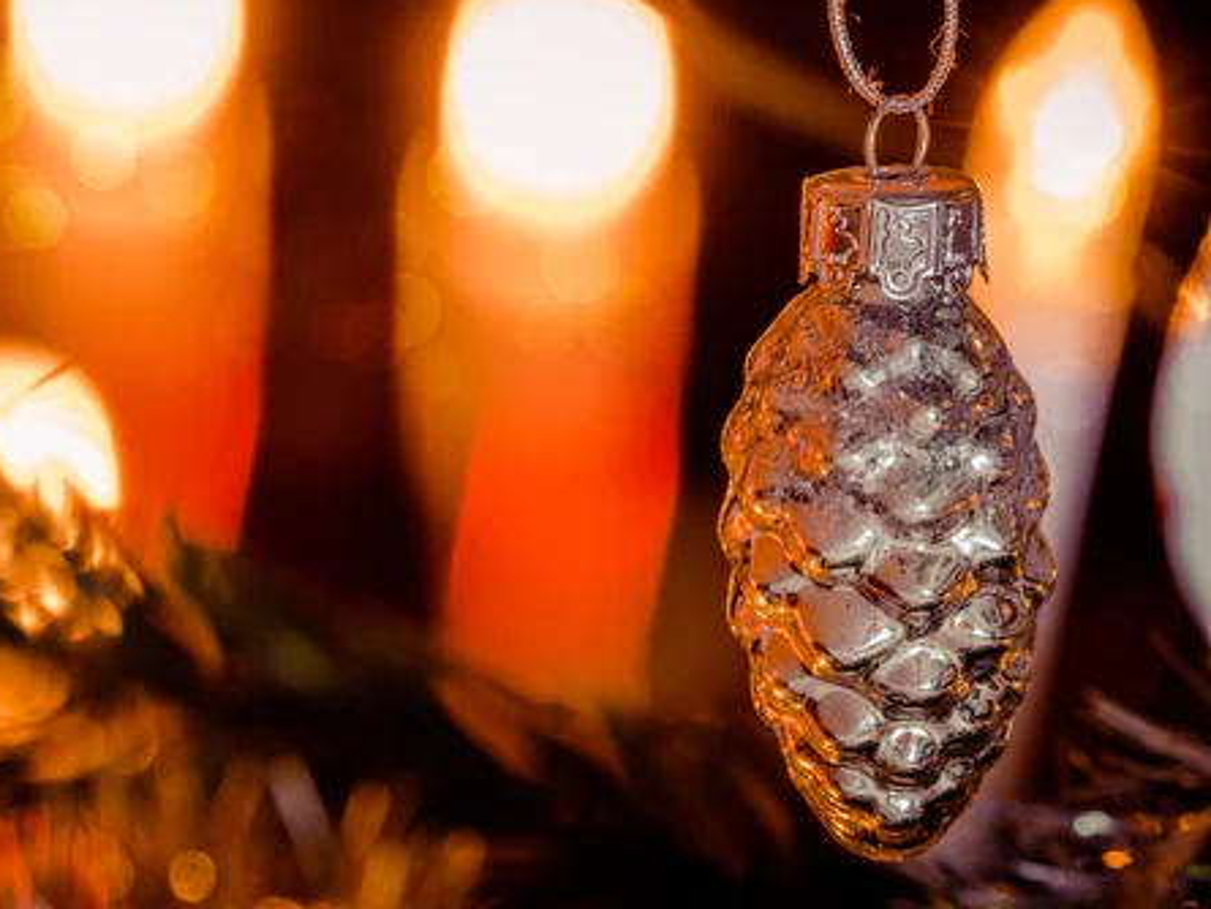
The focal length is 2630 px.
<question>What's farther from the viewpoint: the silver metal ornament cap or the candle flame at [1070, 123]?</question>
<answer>the candle flame</answer>
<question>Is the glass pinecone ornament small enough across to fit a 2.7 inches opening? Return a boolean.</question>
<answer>true</answer>
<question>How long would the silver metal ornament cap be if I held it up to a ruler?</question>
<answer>0.6 inches</answer>
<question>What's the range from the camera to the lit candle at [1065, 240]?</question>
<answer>14.0 inches</answer>
